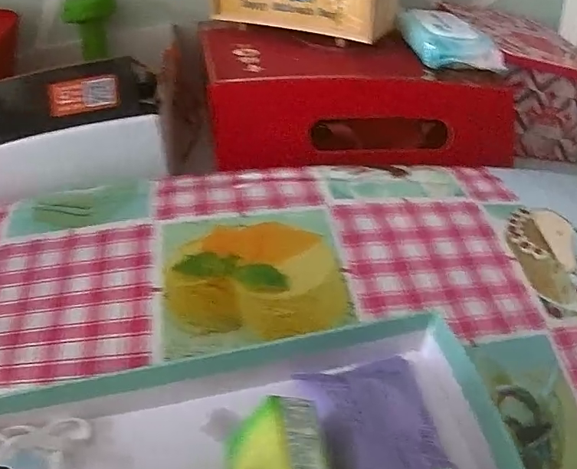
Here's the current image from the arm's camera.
deeper of the teal tray near column 484, row 411 and pixel column 148, row 250 - Pixel column 148, row 250.
distance pixel column 263, row 227 to the teal tray near column 484, row 411 - 7.2 inches.
pixel column 30, row 142 z-depth - 14.2 inches.
pixel column 215, row 162 rearward offset from pixel column 11, row 224 - 4.5 inches.
pixel column 414, row 122 compared to pixel column 197, row 284, nearer - Pixel column 197, row 284.
camera depth of pixel column 263, row 227 - 12.5 inches.
